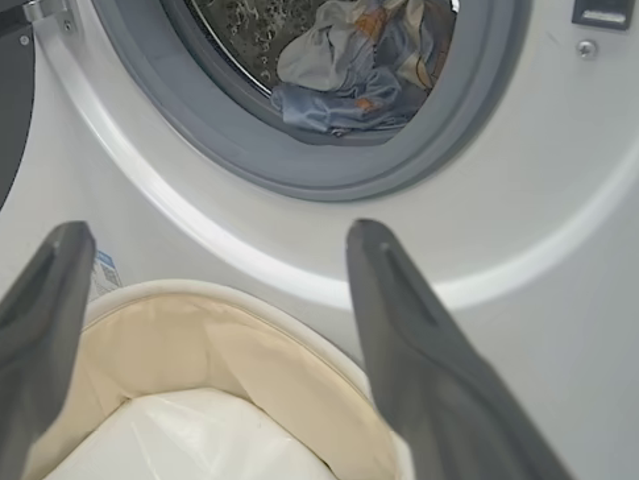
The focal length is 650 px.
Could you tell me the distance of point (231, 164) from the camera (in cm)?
48.5

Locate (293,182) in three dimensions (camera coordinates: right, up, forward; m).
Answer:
(-0.020, 0.041, 0.458)

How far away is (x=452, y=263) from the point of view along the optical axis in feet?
1.332

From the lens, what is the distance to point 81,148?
22.61 inches

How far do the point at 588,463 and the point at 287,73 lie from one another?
1.105 ft

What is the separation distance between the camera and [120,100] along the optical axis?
20.40 inches

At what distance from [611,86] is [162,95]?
0.318 meters

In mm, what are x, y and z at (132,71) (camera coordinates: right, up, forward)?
(-146, 130, 481)

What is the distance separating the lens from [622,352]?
0.352 metres

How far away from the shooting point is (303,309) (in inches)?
19.56

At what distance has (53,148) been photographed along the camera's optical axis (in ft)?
1.981

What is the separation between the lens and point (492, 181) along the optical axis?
0.359 m

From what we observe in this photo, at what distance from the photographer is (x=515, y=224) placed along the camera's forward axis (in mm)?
363

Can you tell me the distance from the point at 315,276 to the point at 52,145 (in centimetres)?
30.4

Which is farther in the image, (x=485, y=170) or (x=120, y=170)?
(x=120, y=170)

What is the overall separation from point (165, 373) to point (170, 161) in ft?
0.626

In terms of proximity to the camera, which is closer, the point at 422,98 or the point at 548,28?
the point at 548,28

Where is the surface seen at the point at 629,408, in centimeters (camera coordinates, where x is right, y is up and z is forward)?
(15.5, -8.3, 37.0)

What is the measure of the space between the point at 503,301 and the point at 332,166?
0.433ft

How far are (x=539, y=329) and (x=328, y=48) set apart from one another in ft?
0.898

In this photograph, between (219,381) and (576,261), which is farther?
(219,381)

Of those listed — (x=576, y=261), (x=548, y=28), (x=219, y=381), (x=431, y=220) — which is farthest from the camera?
(x=219, y=381)

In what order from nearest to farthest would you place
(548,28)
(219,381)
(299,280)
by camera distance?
1. (548,28)
2. (299,280)
3. (219,381)
